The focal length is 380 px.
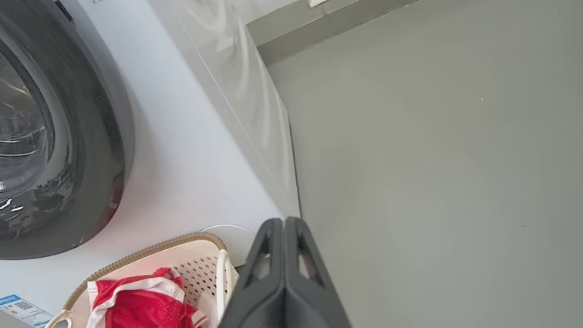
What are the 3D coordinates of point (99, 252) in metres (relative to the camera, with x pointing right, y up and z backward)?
(-0.313, -0.143, -0.588)

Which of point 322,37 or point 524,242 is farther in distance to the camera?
point 322,37

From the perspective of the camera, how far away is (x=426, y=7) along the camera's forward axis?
1.13m

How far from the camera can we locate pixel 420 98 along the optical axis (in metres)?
0.83

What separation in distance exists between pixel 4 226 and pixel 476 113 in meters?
0.81

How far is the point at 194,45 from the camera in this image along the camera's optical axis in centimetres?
46.0

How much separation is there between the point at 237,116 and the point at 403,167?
1.098 feet

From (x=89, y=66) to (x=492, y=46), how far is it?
0.82 m

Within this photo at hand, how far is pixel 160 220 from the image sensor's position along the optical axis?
1.813 feet

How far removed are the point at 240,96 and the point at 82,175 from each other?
0.815ft

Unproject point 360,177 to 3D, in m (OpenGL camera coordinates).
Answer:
(0.129, -0.026, -0.722)

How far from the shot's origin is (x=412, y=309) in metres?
0.50

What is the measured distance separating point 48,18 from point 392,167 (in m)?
0.57

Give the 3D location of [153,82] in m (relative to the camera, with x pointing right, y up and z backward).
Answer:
(-0.155, 0.091, -0.423)

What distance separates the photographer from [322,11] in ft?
3.99

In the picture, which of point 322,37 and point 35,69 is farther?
point 322,37

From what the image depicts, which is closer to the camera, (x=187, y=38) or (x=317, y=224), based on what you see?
(x=187, y=38)

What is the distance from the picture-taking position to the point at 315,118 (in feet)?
3.04

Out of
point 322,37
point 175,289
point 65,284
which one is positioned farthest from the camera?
point 322,37

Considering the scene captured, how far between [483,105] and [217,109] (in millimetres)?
532

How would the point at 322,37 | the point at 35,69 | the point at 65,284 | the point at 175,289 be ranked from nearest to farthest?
1. the point at 35,69
2. the point at 175,289
3. the point at 65,284
4. the point at 322,37

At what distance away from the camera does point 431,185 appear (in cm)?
64.4

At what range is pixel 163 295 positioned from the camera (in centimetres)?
49.5
